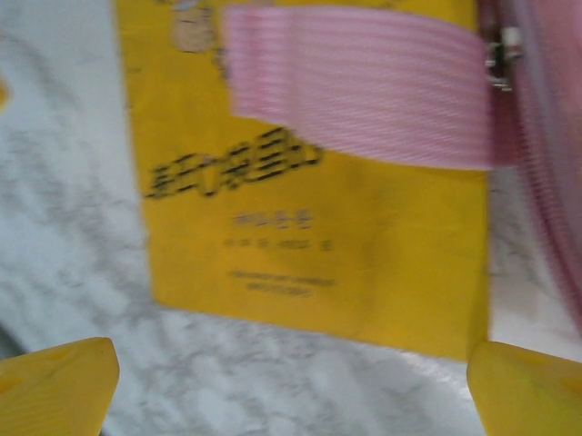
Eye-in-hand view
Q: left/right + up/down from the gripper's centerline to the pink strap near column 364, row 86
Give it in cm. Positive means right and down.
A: (1.5, -6.6)
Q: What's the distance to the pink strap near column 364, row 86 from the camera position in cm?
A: 7.9
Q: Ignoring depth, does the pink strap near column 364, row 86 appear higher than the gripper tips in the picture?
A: yes
